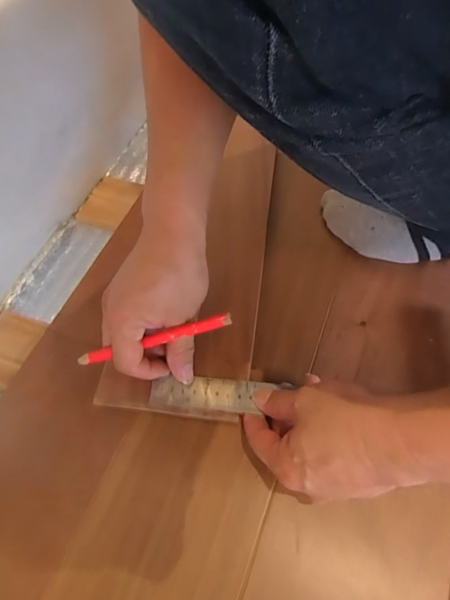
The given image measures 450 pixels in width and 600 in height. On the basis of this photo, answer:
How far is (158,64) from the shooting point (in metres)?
0.29

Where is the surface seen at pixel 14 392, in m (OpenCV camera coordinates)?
(-0.204, 0.089, 0.385)

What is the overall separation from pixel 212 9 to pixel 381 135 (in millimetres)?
70

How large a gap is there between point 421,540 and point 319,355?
0.16m

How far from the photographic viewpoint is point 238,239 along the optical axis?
1.439ft

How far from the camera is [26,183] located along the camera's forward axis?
447 mm

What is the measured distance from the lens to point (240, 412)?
33.9cm

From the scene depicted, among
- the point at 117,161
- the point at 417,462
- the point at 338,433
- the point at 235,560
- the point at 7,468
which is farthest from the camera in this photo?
the point at 117,161

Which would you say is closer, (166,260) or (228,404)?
(166,260)

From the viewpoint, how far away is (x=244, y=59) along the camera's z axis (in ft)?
0.40

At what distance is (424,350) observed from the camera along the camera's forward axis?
37.4 cm

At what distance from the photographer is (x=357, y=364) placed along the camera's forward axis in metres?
0.37

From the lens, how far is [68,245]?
0.52m

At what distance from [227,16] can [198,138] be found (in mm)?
197

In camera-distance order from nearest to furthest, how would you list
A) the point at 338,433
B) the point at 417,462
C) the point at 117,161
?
the point at 417,462 → the point at 338,433 → the point at 117,161

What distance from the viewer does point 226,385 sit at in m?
0.35

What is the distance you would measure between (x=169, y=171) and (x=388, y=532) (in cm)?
32.1

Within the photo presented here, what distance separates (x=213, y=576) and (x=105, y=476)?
116mm

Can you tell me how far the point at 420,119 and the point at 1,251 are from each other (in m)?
0.44

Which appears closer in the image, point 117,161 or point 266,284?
point 266,284

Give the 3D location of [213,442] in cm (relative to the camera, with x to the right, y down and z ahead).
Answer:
(-1.0, 12.4, 34.6)

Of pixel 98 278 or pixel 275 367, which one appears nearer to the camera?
pixel 275 367

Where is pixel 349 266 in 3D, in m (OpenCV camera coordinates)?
(0.135, -0.037, 0.433)
